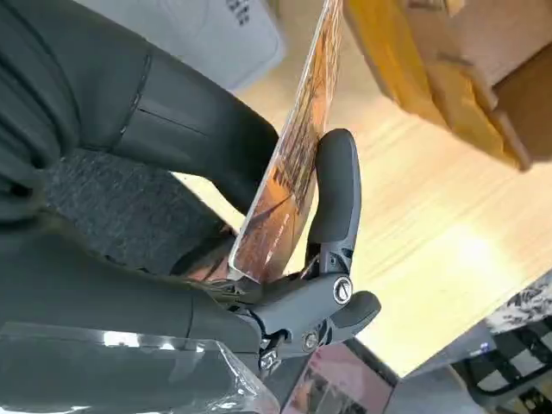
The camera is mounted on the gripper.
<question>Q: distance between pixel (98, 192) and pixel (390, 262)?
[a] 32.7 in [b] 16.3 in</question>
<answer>a</answer>
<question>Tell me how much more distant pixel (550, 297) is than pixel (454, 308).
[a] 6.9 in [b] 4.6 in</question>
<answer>a</answer>
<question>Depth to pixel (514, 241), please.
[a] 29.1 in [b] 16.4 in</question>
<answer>b</answer>
